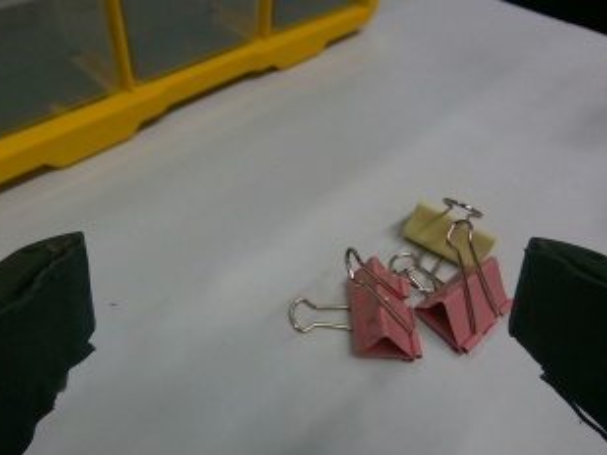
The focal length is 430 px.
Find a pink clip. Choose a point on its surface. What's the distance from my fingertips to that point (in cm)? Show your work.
Where the fingertips would meet: at (300, 260), depth ≈ 11.2 cm
Pink clip: at (458, 310), depth ≈ 18.6 cm
Ahead = object depth - fingertip depth = 18.6 - 11.2 = 7.4 cm
Right of the fingertips ≈ 7.7 cm
Down from the fingertips ≈ 2.7 cm
Distance = sqrt(ahead^2 + right^2 + down^2) = sqrt(7.4^2 + 7.7^2 + 2.7^2) = 11.0 cm
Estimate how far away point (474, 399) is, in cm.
17.6
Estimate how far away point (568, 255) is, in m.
0.077
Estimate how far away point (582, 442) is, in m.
0.168
